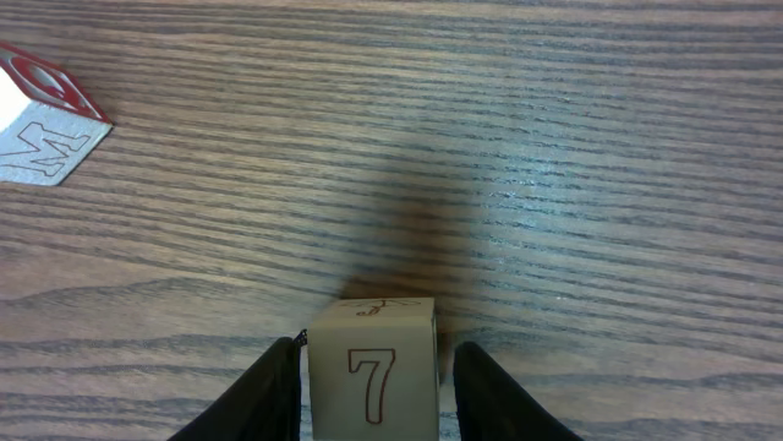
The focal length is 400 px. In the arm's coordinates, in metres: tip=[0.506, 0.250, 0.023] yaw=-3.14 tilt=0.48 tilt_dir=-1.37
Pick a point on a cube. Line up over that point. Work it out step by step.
Cube: pixel (55, 124)
Where the gripper would land: (387, 365)
Error right in the picture ≈ -0.102 m
Error up in the picture ≈ 0.063 m
Picture right, in the arm's axes = (cos(yaw), sin(yaw)) = (cos(-3.14), sin(-3.14)) = (-1.000, -0.002)
Picture up, in the arm's axes = (-sin(yaw), cos(yaw)) = (0.002, -1.000)
Move = error right · picture right + error up · picture up = -0.102 · (-1.000, -0.002) + 0.063 · (0.002, -1.000) = (0.102, -0.063) m
Goal = tip + move = (0.506, 0.250) + (0.102, -0.063) = (0.608, 0.187) m
Length of the move = √(0.102² + (-0.063)²) = 0.120 m
Lined up before moving (within 0.02 m)? 0.120 ≥ 0.02, so no
